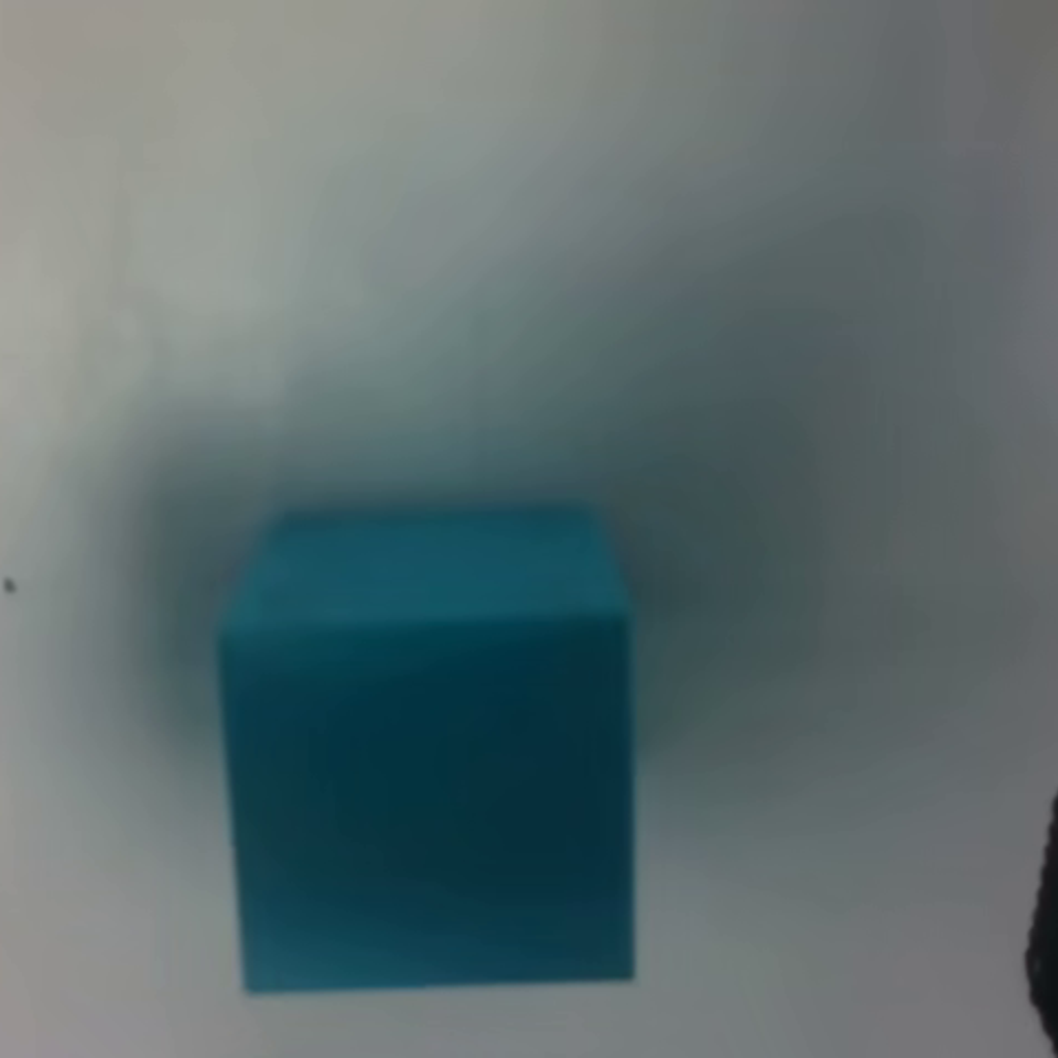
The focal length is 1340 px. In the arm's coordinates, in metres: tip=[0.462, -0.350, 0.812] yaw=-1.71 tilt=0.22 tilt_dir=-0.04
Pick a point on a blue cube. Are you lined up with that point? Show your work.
Blue cube: at (430, 748)
Spot straight below the gripper: (455, 832)
Error right in the picture ≈ -0.002 m
Error up in the picture ≈ 0.009 m
Picture right, in the arm's axes = (cos(yaw), sin(yaw)) = (cos(-1.71), sin(-1.71)) = (-0.139, -0.990)
Picture up, in the arm's axes = (-sin(yaw), cos(yaw)) = (0.990, -0.139)
Move = error right * picture right + error up * picture up = -0.002 * (-0.139, -0.990) + 0.009 * (0.990, -0.139) = (0.009, 0.001) m
Target = tip + move = (0.462, -0.350) + (0.009, 0.001) = (0.471, -0.349) m
Distance to move = sqrt(0.009^2 + 0.001^2) = 0.009 m
Lined up (within 0.02 m)? 0.009 < 0.02, so yes
